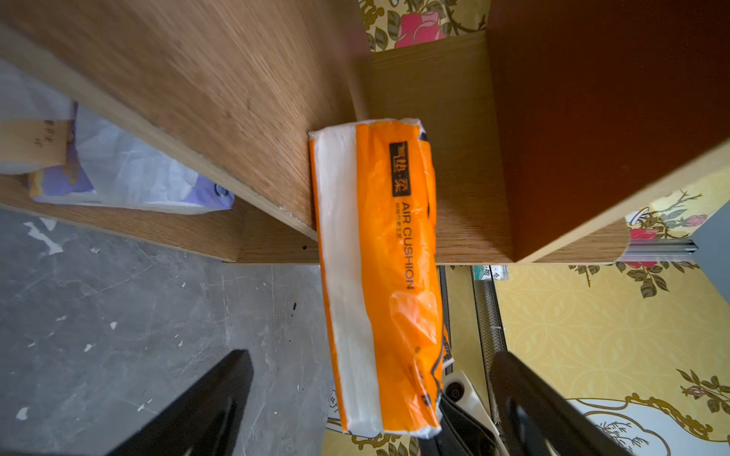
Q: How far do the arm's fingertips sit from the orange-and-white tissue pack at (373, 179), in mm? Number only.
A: 80
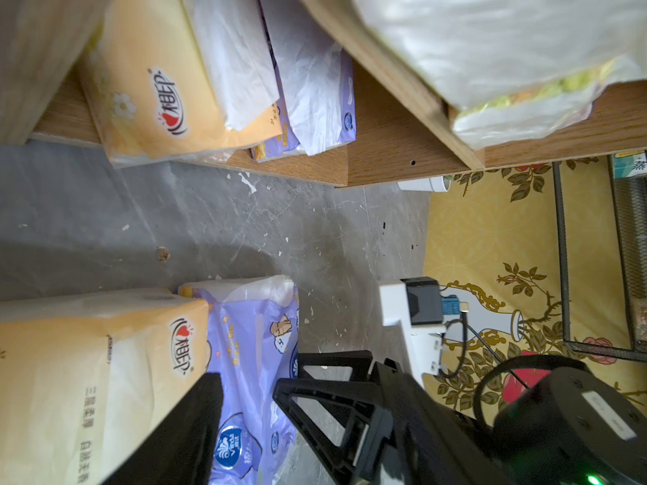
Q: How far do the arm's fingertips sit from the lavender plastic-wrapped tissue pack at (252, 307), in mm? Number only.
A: 107
